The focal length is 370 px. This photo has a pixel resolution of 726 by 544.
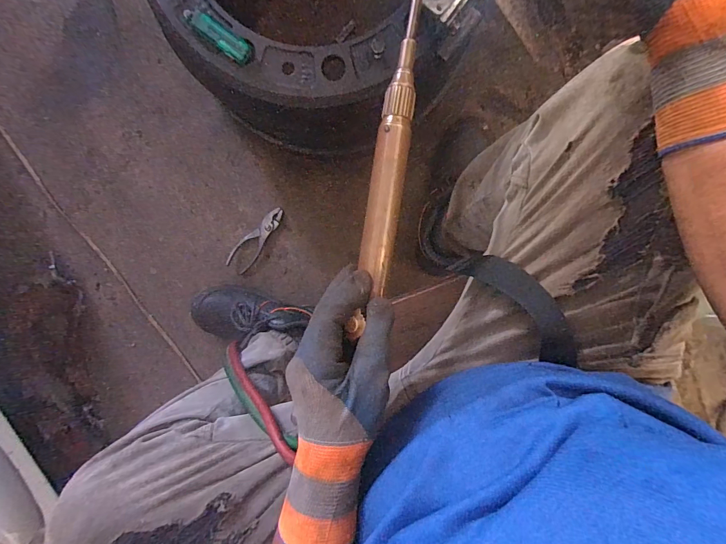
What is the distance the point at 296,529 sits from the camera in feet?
0.877

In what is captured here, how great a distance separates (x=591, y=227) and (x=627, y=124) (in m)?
0.077

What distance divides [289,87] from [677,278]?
0.411 metres

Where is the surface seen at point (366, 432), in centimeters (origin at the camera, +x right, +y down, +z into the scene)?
(0.3, 11.4, 26.7)

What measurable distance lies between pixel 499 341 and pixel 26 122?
0.836 m

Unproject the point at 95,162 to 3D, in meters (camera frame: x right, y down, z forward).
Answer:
(-0.482, -0.198, 0.675)

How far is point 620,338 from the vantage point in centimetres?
31.3

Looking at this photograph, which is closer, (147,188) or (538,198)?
(538,198)

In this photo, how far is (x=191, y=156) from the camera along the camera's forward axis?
684 mm

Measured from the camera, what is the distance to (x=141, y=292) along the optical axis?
73.7cm

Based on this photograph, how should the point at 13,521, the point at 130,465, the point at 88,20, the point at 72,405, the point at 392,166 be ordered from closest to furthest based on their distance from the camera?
1. the point at 392,166
2. the point at 130,465
3. the point at 13,521
4. the point at 88,20
5. the point at 72,405

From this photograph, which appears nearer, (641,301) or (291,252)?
(641,301)

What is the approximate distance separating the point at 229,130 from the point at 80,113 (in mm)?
254

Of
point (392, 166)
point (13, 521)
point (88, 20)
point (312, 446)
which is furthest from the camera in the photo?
point (88, 20)

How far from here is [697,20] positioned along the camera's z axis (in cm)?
20.3

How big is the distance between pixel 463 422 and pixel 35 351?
0.740 meters

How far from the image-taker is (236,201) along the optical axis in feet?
2.275

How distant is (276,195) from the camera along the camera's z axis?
2.266ft

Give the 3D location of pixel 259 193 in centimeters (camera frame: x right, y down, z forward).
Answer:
(-19.1, -14.6, 69.3)

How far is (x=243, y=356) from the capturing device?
1.750 feet

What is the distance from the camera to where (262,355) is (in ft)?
1.712

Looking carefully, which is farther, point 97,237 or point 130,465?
point 97,237

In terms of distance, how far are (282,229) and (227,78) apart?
308 millimetres
